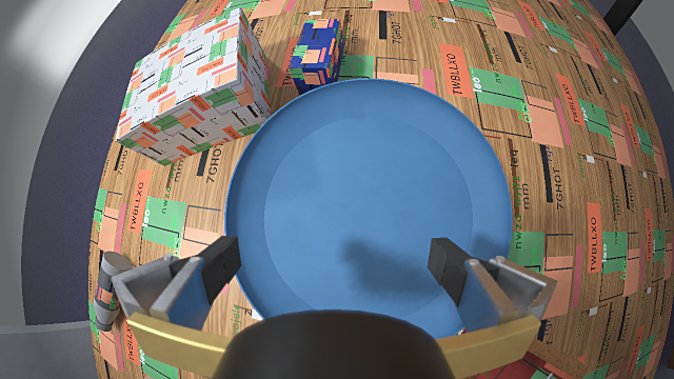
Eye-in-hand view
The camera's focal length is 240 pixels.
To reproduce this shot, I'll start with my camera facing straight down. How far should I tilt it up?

15 deg

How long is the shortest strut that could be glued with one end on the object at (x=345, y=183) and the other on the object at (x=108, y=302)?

0.181 m

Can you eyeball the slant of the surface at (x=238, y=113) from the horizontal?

90 deg

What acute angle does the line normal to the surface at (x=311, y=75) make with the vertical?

90 deg

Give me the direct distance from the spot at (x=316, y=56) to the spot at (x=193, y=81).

0.121 m

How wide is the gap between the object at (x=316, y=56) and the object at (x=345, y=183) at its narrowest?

0.005 m

